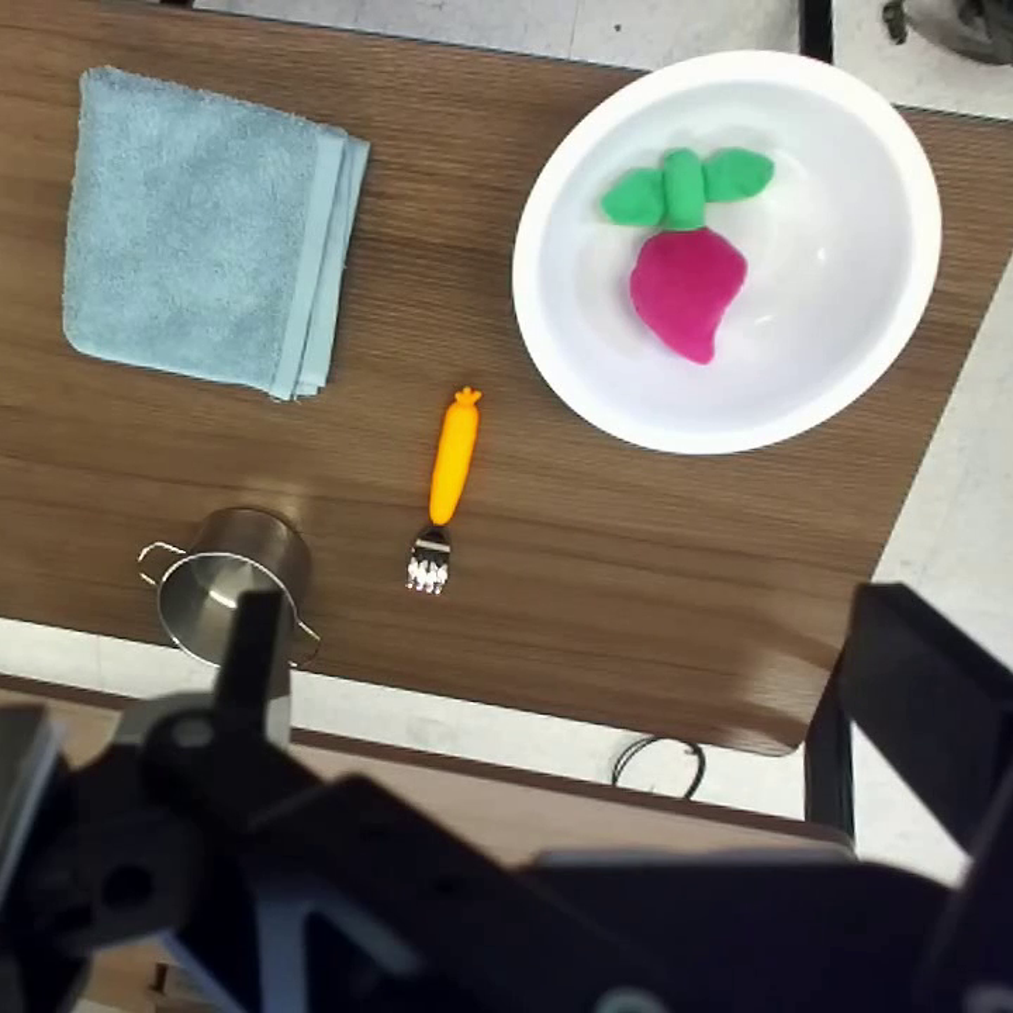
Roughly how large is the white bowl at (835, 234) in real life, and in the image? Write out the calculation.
Actual size ~ 20.3 cm
Edge pixels: (665, 69), (788, 436)
Size in pixels = sqrt((788 - 665)**2 + (436 - 69)**2) = 387 px
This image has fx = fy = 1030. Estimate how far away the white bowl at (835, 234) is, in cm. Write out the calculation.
Depth = focal length * actual size / size in pixels = 1030 * 20.3 / 387 = 54.0 cm
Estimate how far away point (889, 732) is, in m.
0.148
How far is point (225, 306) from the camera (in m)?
0.619
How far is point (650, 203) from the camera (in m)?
0.560
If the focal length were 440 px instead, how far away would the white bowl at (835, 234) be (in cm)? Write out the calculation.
Depth = focal length * actual size / size in pixels = 440 * 20.3 / 387 = 23.1 cm
